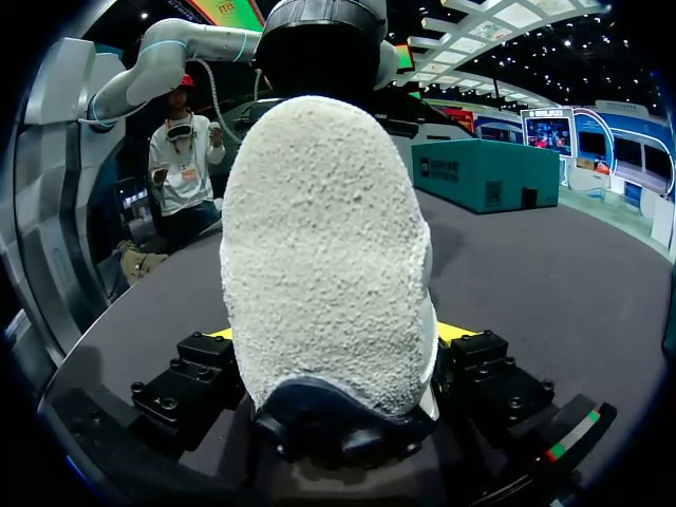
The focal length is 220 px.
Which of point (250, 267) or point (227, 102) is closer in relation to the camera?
point (250, 267)

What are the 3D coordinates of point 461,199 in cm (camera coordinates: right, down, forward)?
(24.7, -9.2, 41.8)

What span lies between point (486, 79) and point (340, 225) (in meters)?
7.883

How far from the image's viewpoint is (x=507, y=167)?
0.327 metres

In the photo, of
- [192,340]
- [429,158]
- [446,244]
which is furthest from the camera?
[429,158]

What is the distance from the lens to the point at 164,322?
166 millimetres

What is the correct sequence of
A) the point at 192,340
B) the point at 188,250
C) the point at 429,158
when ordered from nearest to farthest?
the point at 192,340
the point at 188,250
the point at 429,158

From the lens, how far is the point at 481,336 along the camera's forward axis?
7.2cm

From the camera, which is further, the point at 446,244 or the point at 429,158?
the point at 429,158

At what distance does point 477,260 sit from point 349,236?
0.218m

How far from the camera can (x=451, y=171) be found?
0.435 m

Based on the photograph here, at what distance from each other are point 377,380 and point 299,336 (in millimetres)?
25

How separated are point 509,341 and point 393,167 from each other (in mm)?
140

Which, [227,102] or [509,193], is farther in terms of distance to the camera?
[227,102]

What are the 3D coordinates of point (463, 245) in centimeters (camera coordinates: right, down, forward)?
(15.2, 0.3, 25.5)

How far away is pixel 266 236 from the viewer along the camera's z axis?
5.7 centimetres

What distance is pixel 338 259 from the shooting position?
2.18 inches

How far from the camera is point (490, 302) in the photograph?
149mm

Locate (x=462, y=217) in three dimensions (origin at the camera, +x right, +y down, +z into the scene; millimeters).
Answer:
(213, -47, 360)

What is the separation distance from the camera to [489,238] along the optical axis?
0.261 m

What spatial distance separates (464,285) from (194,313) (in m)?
0.261

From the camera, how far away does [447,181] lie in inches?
18.33

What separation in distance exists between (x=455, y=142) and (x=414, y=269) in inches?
17.71
